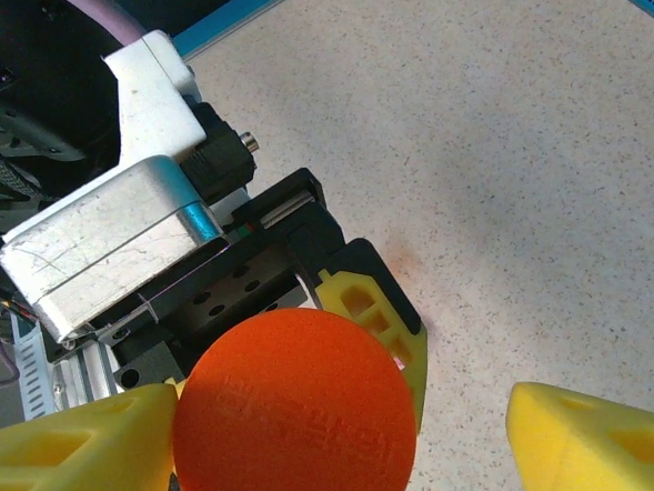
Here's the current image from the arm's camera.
Depth reading at the cap at <294, 417>?
A) 0.127 meters
B) 0.086 meters
C) 0.283 meters
D) 0.190 meters
B
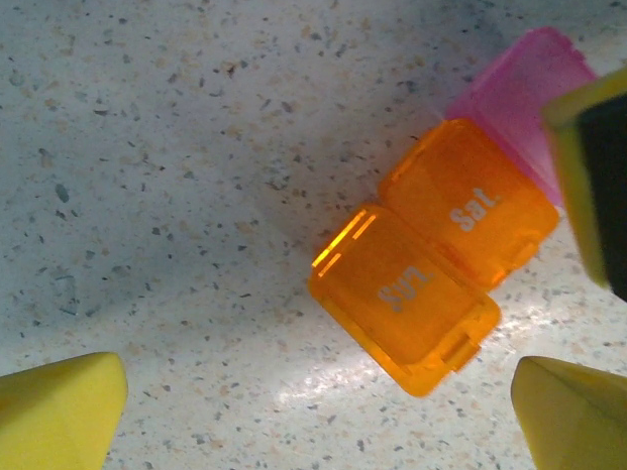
Depth reading at the table at <140, 142>?
A) 0.165 meters
B) 0.114 meters
C) 0.238 meters
B
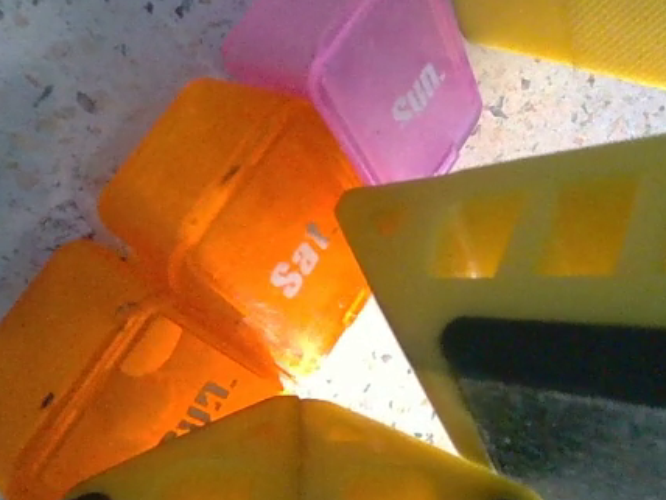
Depth reading at the containers at <235, 220>?
A) 0.045 meters
B) 0.026 meters
C) 0.077 meters
D) 0.015 meters
C
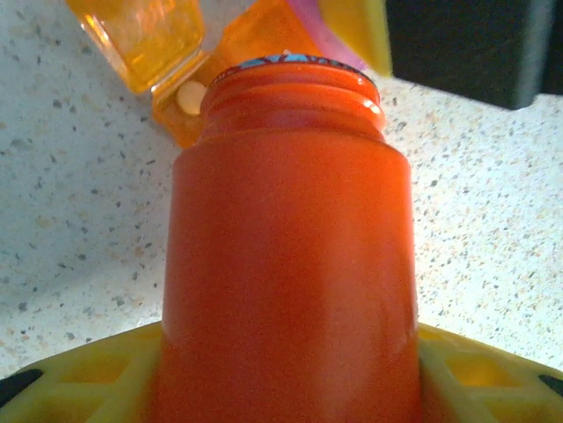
Depth reading at the point at <449, 282>?
A) 0.484 meters
B) 0.191 meters
C) 0.304 meters
B
